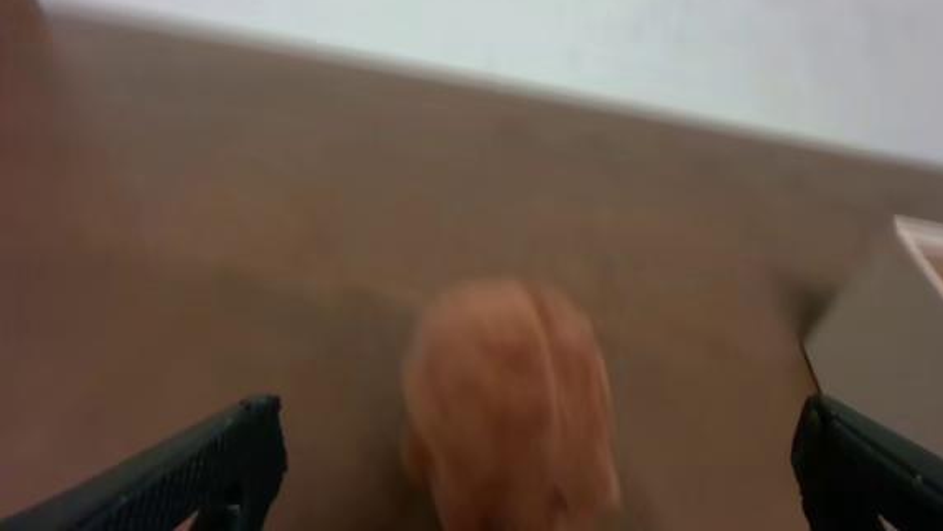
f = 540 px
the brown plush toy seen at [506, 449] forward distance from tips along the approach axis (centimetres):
6.1
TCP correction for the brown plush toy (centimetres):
left 0.8, down 7.4
